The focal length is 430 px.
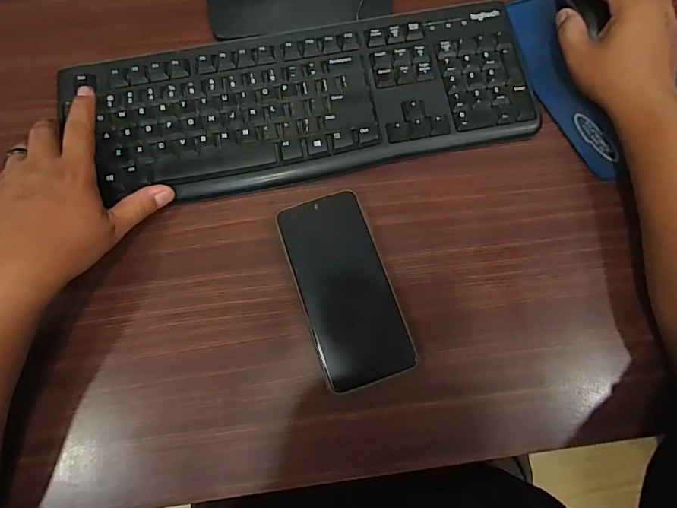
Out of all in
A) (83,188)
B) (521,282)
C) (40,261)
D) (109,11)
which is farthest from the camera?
(109,11)

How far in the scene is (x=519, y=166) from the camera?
40.0 cm

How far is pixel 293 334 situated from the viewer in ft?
1.183

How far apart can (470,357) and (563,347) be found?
0.080 meters

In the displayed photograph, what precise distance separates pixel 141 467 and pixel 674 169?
1.583 feet

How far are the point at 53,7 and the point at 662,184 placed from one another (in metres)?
0.611

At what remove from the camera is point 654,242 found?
0.350 metres

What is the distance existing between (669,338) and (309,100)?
36.5 cm

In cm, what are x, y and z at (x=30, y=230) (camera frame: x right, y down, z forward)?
(-21.6, -1.6, 29.9)

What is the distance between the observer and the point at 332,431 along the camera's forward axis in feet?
1.120

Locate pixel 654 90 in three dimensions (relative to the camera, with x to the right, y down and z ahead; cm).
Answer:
(26.2, -13.5, 35.5)

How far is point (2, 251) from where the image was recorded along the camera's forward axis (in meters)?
0.288

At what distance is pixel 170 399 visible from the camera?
347 mm

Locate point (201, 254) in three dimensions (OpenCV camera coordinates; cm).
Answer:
(-12.2, 0.0, 38.1)

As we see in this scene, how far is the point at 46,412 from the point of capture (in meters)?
0.347

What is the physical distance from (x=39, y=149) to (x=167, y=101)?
0.114 metres

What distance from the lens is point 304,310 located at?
356 mm

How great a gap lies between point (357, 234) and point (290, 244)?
0.192 ft

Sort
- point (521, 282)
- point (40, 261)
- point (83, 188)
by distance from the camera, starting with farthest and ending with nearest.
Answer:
point (521, 282)
point (83, 188)
point (40, 261)

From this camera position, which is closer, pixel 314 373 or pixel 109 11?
pixel 314 373

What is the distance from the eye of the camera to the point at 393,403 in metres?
0.344

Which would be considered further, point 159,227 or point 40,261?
point 159,227
